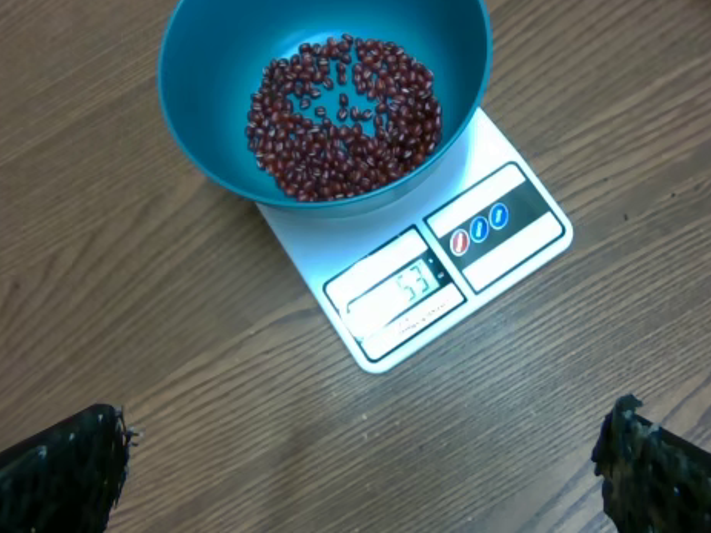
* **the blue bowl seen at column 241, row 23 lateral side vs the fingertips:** Left
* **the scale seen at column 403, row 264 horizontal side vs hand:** Right
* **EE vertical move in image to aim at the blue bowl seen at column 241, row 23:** Up
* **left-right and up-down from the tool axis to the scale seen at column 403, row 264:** Right by 0.8 inches, then down by 2.5 inches
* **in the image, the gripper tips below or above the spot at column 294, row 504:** Above
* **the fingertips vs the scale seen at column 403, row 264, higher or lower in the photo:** Lower
